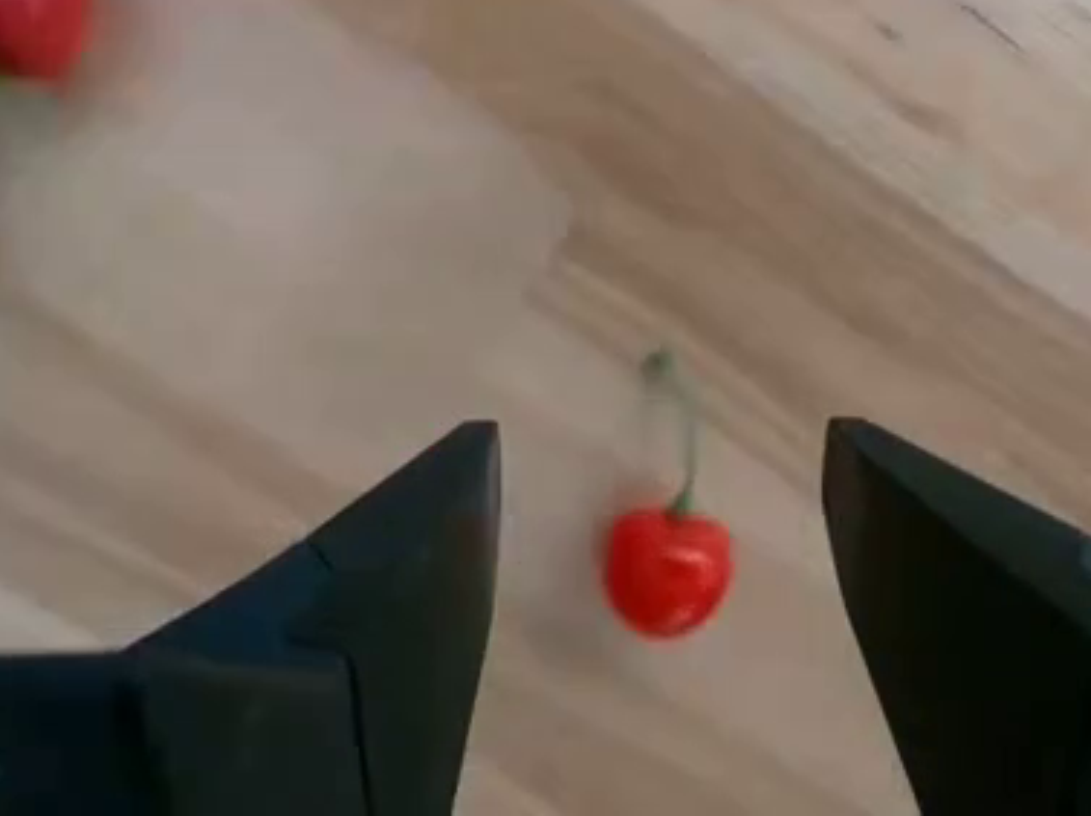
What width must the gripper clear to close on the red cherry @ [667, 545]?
The red cherry @ [667, 545] is roughly 0.025 metres across.
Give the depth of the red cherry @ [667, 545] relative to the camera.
The camera sees the red cherry @ [667, 545] at a depth of 0.187 metres.
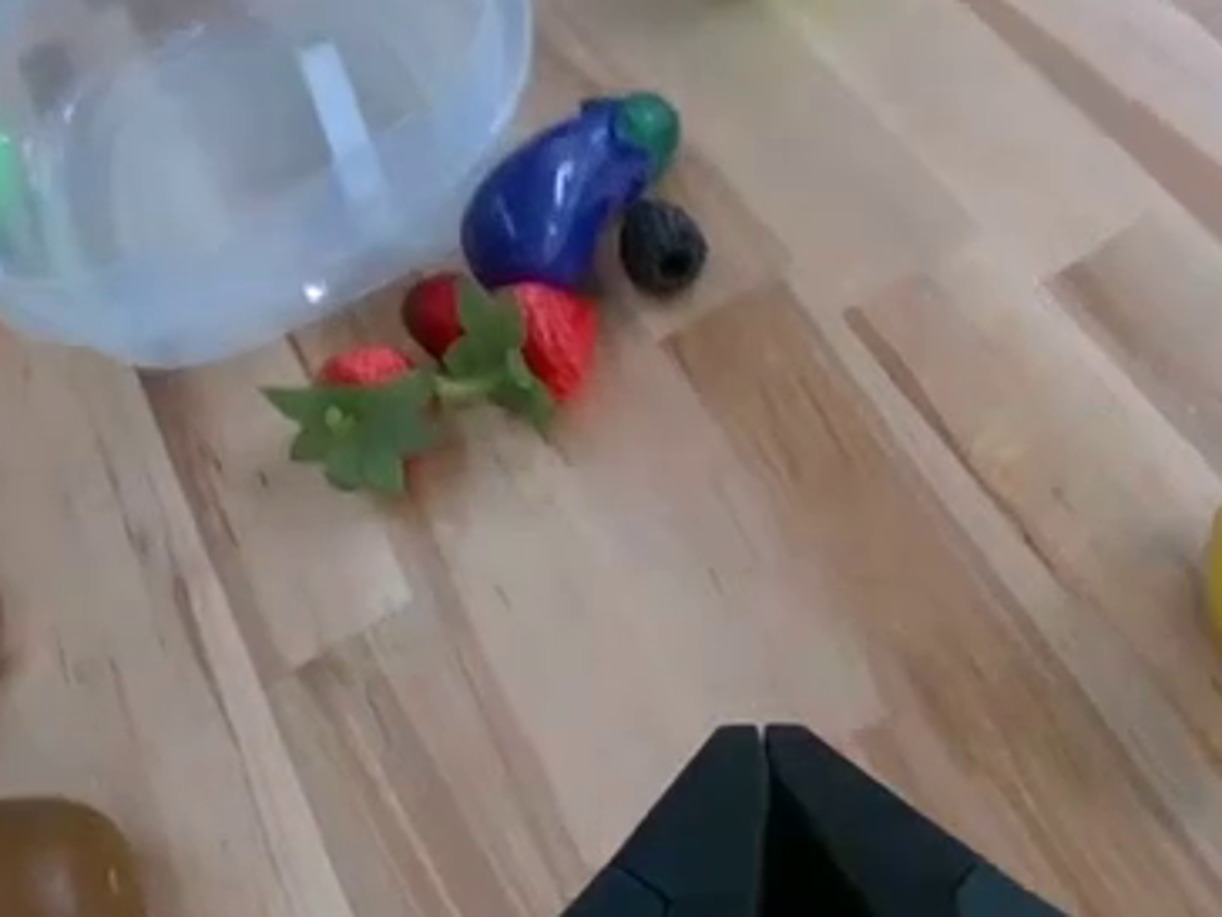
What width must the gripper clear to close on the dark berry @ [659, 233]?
The dark berry @ [659, 233] is roughly 0.025 metres across.
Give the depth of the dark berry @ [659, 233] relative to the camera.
The camera sees the dark berry @ [659, 233] at a depth of 0.288 metres.
